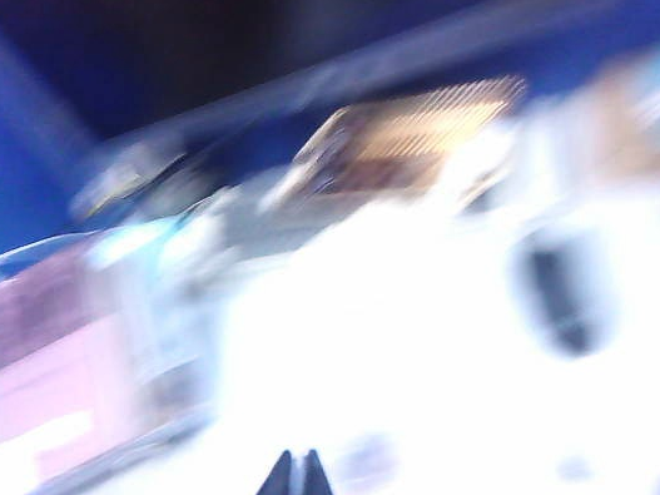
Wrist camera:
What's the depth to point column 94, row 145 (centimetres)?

Its depth is about 75.6 cm.

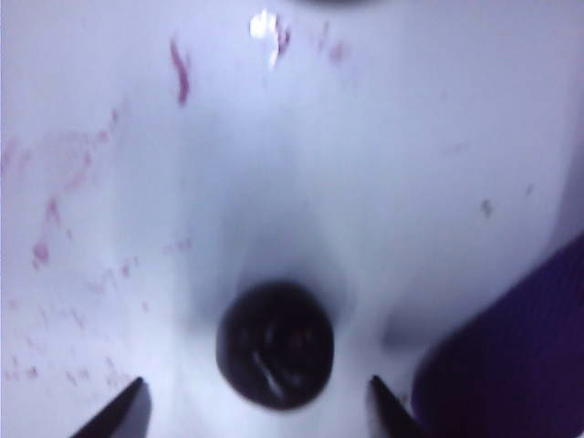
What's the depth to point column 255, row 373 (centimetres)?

Its depth is about 9.7 cm.

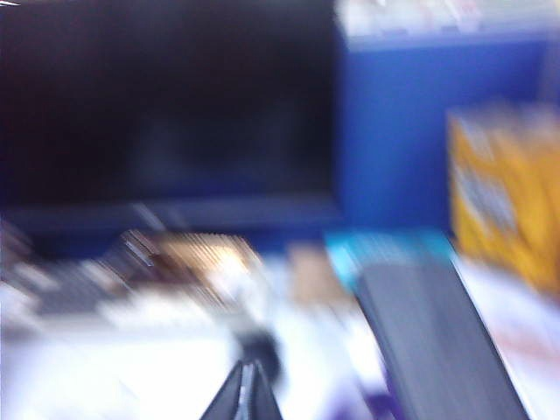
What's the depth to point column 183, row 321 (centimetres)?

Its depth is about 62.9 cm.

